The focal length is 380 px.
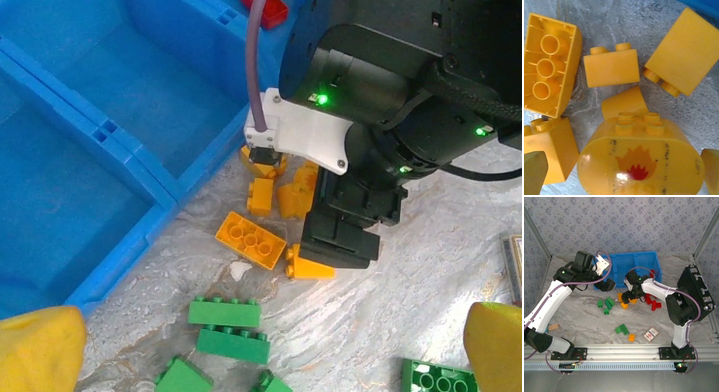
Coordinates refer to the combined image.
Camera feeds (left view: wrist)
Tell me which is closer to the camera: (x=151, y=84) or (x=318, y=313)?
(x=318, y=313)

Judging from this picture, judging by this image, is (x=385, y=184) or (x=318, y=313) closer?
(x=385, y=184)

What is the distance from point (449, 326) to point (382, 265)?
8.9 cm

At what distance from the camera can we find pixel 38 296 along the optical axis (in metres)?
0.35

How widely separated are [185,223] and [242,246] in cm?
6.6

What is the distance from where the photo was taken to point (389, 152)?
0.749ft

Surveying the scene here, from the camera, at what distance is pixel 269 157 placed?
27.5cm

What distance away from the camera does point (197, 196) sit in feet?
1.34

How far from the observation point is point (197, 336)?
0.36 m

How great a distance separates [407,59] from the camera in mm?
161

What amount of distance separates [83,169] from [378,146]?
1.026 ft

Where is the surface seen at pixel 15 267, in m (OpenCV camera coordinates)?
(-0.238, 0.069, 0.370)

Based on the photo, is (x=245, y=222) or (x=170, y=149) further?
(x=170, y=149)

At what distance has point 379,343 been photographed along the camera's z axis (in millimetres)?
374

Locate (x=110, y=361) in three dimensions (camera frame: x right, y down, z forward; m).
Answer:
(-0.138, 0.152, 0.354)

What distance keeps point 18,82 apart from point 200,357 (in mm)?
291

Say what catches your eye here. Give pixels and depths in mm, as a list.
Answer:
- orange-yellow bricks (250, 239): 378 mm

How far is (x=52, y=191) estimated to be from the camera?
1.299ft
